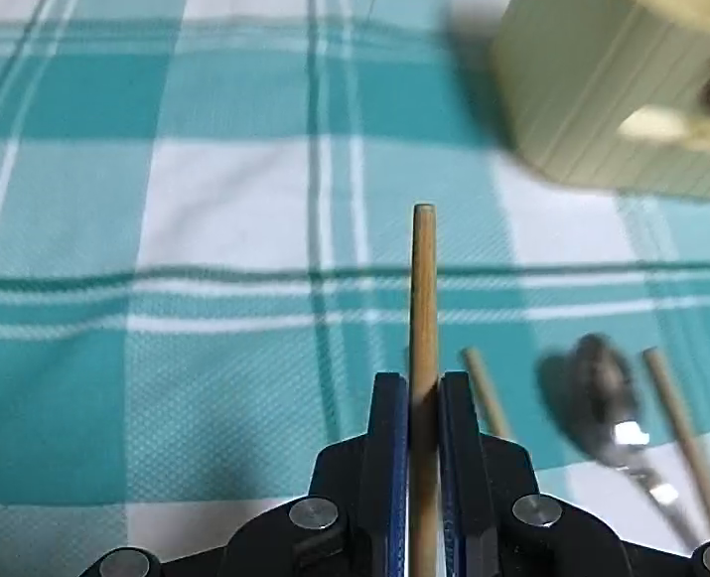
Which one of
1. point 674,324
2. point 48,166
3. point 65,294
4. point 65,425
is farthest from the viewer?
point 674,324

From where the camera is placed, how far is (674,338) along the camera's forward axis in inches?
11.28

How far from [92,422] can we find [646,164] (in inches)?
11.79

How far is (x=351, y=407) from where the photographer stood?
241 mm

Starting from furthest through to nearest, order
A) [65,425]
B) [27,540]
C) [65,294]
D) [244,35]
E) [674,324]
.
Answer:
[244,35]
[674,324]
[65,294]
[65,425]
[27,540]

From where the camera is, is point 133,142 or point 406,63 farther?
point 406,63

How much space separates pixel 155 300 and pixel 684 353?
256mm

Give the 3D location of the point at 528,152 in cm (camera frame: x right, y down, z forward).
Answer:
(9.4, -7.3, 31.7)

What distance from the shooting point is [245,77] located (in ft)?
1.037

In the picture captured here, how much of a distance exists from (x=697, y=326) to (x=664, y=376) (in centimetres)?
4.7

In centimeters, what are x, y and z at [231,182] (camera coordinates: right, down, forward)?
(-5.8, -4.9, 28.3)

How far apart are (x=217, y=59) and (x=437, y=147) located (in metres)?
0.132

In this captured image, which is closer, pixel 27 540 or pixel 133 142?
pixel 27 540

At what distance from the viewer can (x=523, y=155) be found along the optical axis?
0.321m

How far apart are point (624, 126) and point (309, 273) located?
171 mm

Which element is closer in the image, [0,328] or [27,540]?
[27,540]

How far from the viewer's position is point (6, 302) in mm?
233

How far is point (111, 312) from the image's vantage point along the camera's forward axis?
239mm

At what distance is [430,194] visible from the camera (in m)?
0.302

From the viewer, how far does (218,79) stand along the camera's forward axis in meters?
0.313

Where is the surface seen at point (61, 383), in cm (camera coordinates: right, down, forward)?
(-11.6, 3.9, 22.2)

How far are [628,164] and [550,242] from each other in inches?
2.58

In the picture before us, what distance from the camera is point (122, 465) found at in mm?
213
